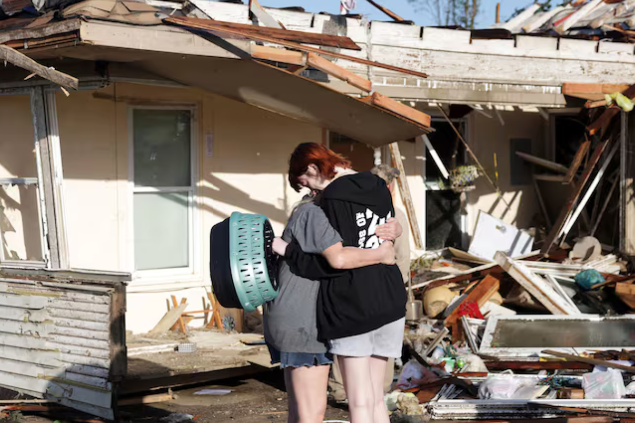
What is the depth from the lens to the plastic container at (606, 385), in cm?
743.0
